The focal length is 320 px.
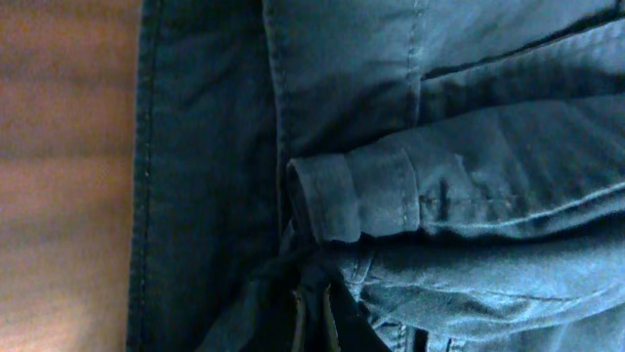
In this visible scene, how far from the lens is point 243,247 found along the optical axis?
10.0cm

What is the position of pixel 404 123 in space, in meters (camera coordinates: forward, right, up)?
(0.115, 0.032, 0.019)

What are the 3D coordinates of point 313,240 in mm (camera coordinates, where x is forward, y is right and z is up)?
(101, -1, -20)

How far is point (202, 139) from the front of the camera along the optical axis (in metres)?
0.096

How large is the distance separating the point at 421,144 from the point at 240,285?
7.7 centimetres

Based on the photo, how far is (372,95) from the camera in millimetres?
109

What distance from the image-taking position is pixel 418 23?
0.367 feet

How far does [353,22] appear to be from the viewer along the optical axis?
0.104 m

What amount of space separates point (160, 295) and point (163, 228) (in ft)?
0.068

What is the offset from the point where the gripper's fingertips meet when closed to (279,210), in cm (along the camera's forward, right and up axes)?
(0.7, -1.1, 2.3)

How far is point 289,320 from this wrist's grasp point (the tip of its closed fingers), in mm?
29

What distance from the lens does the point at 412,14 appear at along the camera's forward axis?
112mm

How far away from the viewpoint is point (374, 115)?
111 mm

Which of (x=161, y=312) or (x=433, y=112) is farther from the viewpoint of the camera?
(x=433, y=112)

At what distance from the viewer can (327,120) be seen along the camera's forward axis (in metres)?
0.105

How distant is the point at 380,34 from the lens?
10.8 centimetres

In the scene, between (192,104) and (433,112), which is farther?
(433,112)

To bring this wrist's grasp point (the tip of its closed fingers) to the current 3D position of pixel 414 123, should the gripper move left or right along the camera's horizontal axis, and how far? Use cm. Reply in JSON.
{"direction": "right", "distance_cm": 3.7}

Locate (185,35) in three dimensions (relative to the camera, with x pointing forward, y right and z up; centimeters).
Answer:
(9.1, -3.8, 4.1)

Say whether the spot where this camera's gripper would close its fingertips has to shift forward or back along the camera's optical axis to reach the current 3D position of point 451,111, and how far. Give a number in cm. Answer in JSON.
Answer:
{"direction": "forward", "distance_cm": 2.7}

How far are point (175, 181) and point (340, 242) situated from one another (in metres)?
0.055

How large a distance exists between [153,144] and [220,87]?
0.026 m

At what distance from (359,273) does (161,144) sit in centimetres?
7.4

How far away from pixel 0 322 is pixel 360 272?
101 mm
